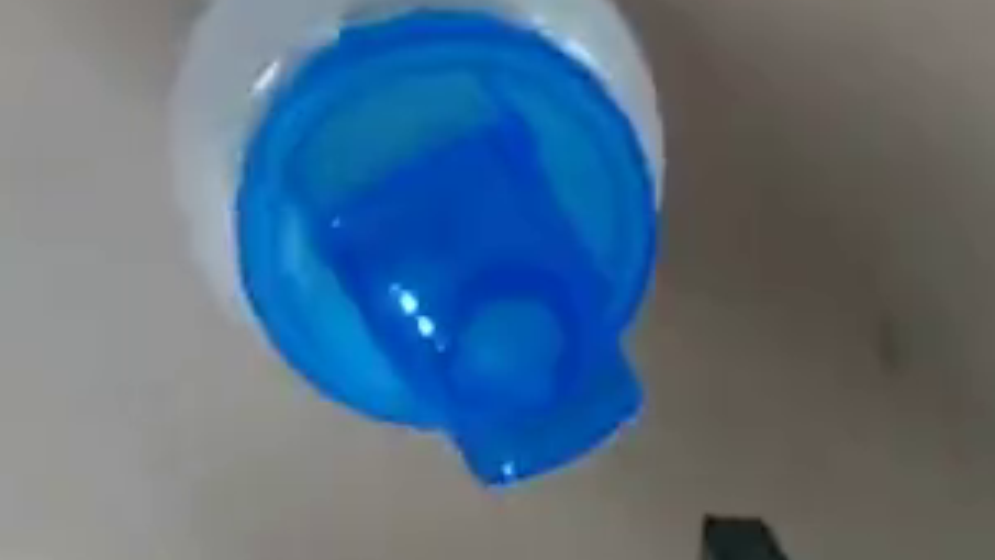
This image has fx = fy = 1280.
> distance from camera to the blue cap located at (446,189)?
Around 17.6 cm
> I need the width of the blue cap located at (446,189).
Around 6.0 cm
